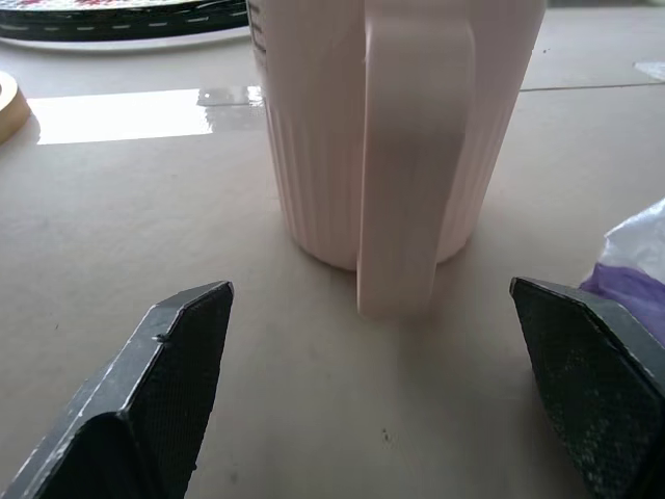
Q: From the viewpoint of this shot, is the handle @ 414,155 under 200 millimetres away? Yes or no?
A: yes
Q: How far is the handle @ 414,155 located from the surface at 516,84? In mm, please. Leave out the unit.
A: 47
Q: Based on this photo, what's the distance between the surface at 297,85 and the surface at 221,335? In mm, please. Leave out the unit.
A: 60
